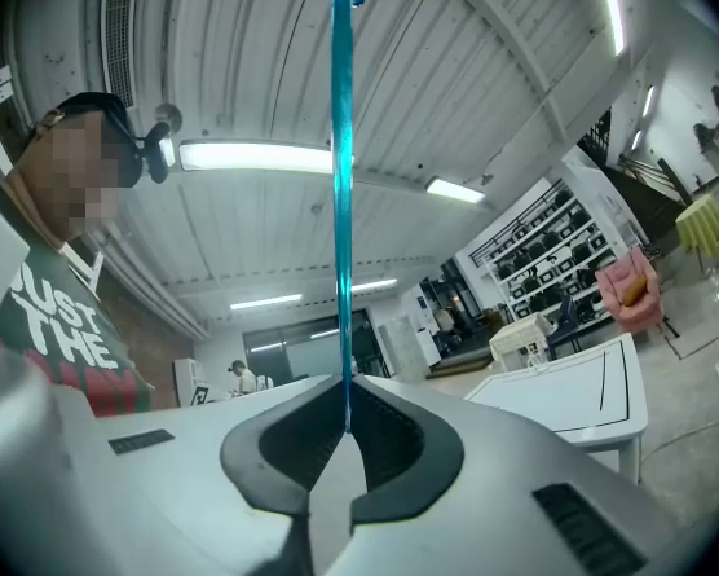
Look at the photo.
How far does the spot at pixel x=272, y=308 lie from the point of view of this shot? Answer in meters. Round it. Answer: 4.55 meters
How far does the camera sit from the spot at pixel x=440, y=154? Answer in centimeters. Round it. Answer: 199 centimeters
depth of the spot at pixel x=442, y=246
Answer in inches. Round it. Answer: 178 inches
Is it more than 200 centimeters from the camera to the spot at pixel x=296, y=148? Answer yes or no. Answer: no
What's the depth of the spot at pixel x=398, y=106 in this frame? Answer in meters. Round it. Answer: 1.35 meters
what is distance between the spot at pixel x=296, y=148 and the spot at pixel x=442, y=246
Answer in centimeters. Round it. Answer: 421 centimeters
